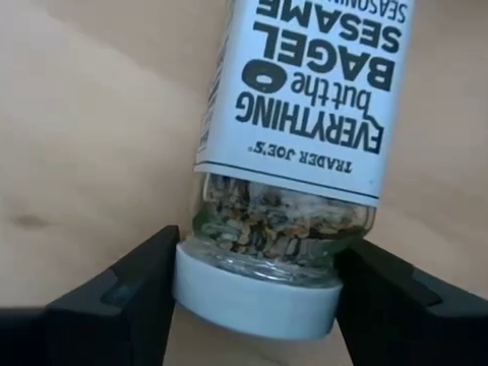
(1) Is the fingertip distance to the jar seen at (298, 125) shorter than 1.2 inches? Format: JSON
Solution: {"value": false}
